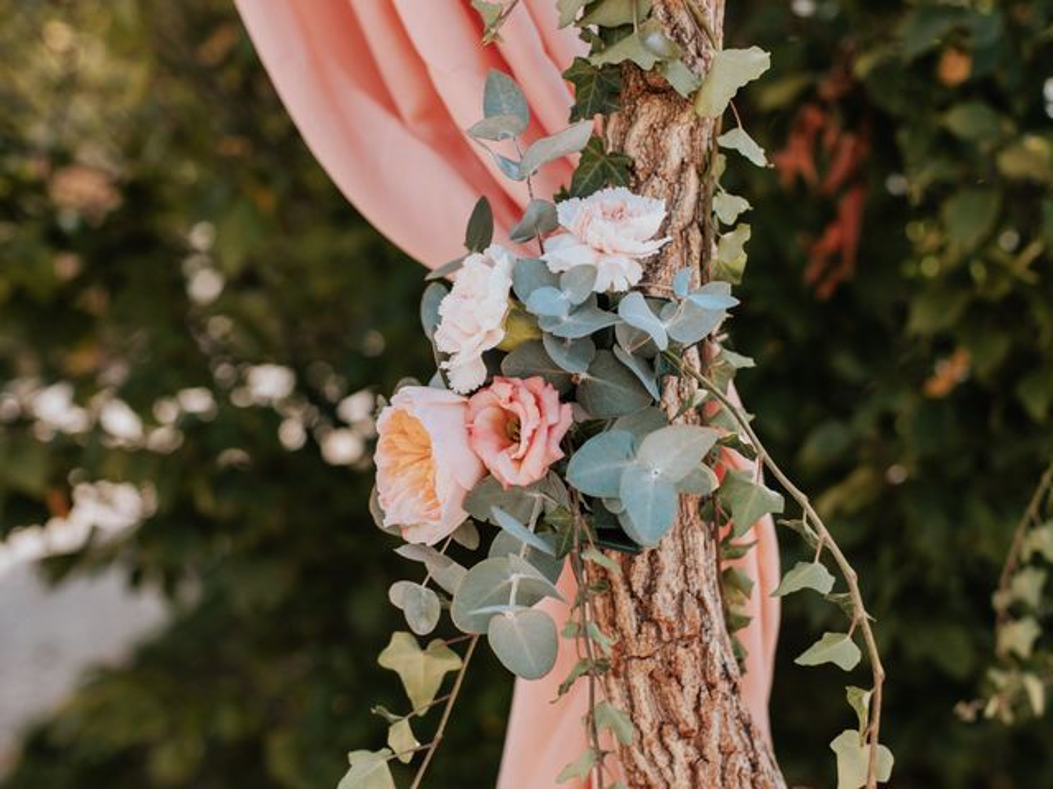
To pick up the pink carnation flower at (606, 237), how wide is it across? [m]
0.062 m
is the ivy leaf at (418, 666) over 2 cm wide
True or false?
true
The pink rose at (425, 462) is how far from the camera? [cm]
93.5 cm
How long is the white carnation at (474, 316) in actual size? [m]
0.073 m
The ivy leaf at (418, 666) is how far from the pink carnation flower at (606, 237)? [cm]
25.1 cm
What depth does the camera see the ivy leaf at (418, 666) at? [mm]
990 mm
